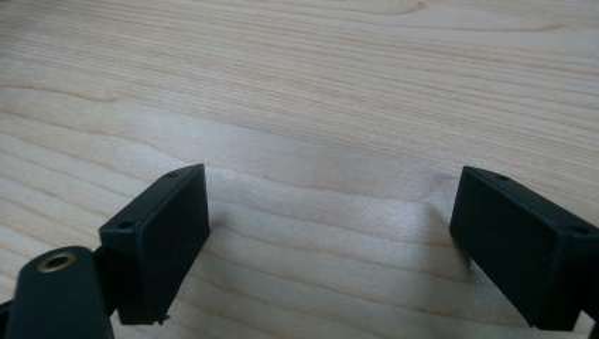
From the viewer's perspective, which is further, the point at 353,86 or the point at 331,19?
the point at 331,19

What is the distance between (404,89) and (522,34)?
0.069 metres

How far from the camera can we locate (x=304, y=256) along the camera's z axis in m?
0.101

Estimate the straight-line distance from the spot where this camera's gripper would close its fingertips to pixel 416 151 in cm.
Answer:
3.9

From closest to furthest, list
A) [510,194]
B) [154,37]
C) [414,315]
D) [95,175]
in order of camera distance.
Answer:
[510,194] < [414,315] < [95,175] < [154,37]

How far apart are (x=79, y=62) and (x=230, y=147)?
91 mm

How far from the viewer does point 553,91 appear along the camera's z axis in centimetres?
12.8

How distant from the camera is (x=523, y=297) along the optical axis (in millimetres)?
65

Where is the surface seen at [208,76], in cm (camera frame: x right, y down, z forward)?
(-4.0, -4.2, 13.7)

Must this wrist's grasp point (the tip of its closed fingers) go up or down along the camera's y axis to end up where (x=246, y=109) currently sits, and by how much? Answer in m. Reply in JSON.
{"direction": "up", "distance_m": 0.034}

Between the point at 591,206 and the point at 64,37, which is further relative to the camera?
the point at 64,37

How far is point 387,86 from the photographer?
0.131 metres

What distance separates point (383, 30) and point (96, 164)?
140mm

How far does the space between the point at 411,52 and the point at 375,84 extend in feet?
0.086

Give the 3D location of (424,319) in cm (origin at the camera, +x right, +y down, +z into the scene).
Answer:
(3.8, 4.5, 9.2)

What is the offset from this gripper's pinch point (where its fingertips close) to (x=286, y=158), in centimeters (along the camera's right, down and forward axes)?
(-1.4, -1.3, 0.5)

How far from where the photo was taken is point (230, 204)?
0.361ft

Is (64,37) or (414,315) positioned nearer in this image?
(414,315)

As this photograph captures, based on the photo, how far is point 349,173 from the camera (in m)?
0.114

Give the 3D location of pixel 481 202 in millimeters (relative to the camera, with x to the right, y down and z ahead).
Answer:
(47, 8, 78)

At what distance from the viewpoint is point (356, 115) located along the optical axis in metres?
0.125

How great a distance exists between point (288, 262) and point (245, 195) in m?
0.029

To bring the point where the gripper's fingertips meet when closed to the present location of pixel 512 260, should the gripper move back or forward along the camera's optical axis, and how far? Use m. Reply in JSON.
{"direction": "back", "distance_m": 0.045}

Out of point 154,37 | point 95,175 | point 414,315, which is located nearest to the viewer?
point 414,315

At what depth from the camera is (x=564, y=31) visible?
14.4 cm

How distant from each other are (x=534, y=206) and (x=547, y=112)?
85 millimetres

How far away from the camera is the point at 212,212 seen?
0.109m
